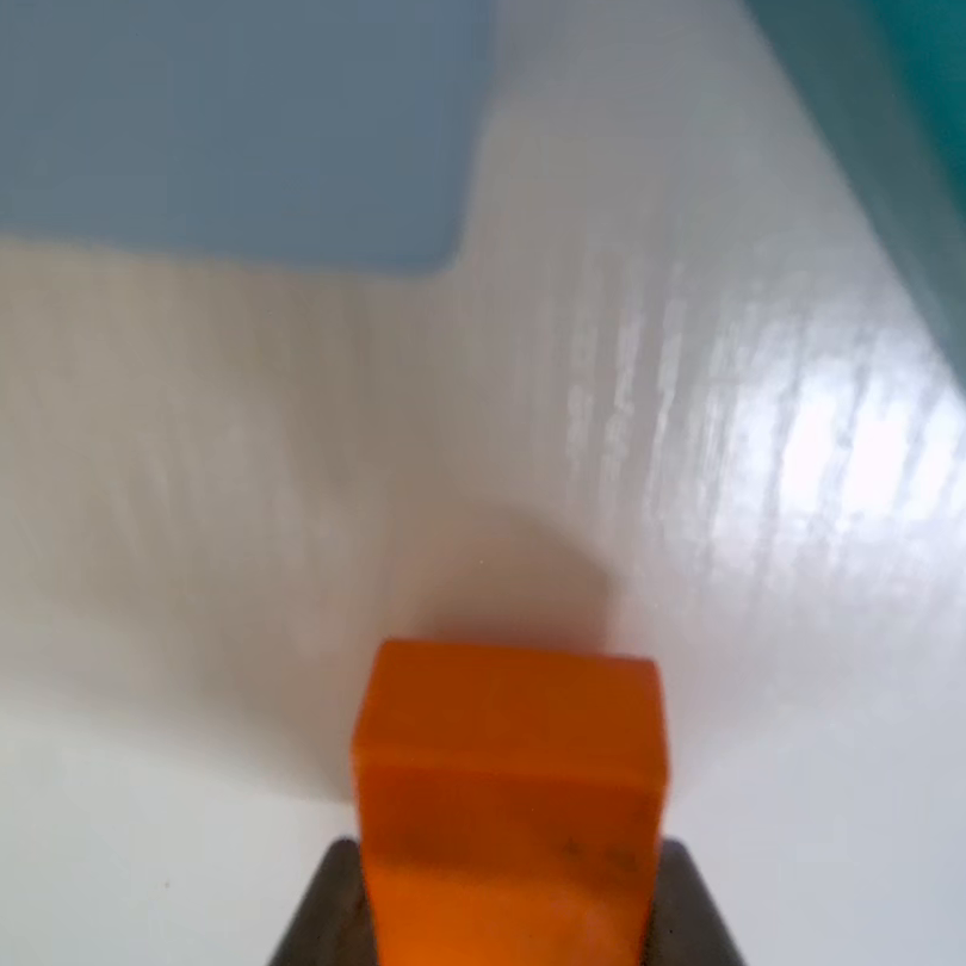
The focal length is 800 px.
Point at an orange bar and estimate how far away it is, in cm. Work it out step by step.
Position in the image: (506, 748)
Edge pixels: (370, 895), (650, 895)
Size in the image = 650 − 370 = 280 px
Actual size ≈ 2.7 cm
Depth = focal length × actual size / size in the image = 800 × 2.7 / 280 = 7.7 cm
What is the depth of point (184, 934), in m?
0.121
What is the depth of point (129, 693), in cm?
9.3
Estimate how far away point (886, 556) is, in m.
0.081
